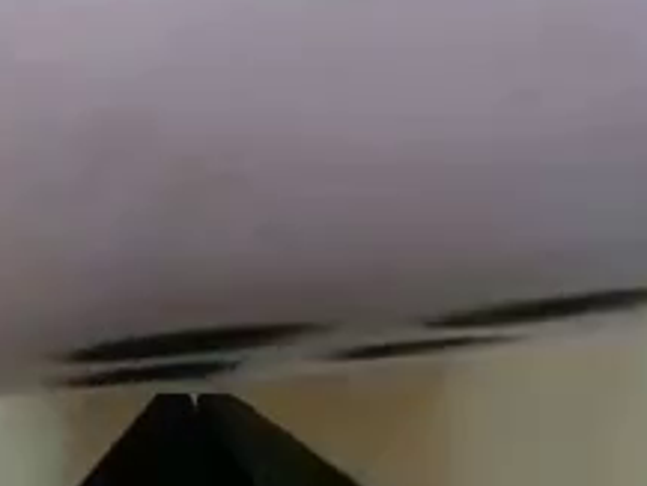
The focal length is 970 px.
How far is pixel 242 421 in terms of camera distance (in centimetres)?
9.6

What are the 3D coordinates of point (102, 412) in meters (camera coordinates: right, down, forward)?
(-0.027, 0.021, 0.115)

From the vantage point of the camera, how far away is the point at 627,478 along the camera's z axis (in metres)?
0.126

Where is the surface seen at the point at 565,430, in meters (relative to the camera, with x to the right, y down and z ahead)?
(0.029, 0.023, 0.126)

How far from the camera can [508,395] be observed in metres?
0.126

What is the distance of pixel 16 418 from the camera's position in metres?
0.113

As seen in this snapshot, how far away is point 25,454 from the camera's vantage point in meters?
0.112

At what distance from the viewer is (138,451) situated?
86mm

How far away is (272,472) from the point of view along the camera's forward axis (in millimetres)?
84

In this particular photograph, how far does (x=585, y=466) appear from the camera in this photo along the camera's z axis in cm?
12.6

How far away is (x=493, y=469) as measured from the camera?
0.123 meters

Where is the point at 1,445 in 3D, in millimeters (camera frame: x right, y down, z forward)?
(-39, 25, 112)
